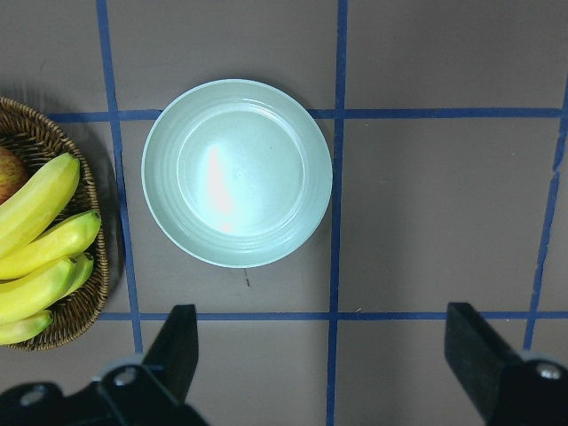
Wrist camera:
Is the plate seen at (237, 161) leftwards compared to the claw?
yes

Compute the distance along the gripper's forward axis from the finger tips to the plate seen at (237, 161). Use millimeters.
roughly 298 millimeters

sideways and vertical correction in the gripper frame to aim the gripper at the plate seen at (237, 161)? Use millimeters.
left by 76 millimeters, up by 32 millimeters

